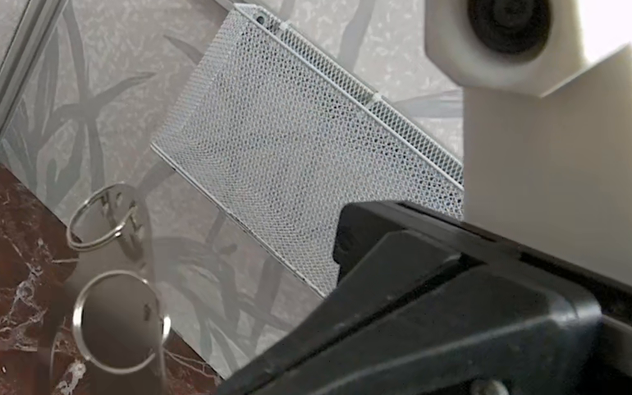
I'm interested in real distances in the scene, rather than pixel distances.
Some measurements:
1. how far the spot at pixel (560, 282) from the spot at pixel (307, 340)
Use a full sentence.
The straight-line distance between the spot at pixel (560, 282) and the spot at pixel (307, 340) is 5.6 centimetres.
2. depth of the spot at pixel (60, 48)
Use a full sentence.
The spot at pixel (60, 48) sits 72.8 centimetres from the camera.
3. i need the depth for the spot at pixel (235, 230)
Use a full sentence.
The spot at pixel (235, 230) lies at roughly 75.4 centimetres from the camera.
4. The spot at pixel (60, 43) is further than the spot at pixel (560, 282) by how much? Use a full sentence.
The difference in camera distance, the spot at pixel (60, 43) minus the spot at pixel (560, 282), is 58.5 centimetres.
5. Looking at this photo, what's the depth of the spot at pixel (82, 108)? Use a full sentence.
The spot at pixel (82, 108) appears at a camera distance of 74.5 centimetres.
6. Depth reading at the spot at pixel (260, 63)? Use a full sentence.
The distance from the camera to the spot at pixel (260, 63) is 61.2 centimetres.
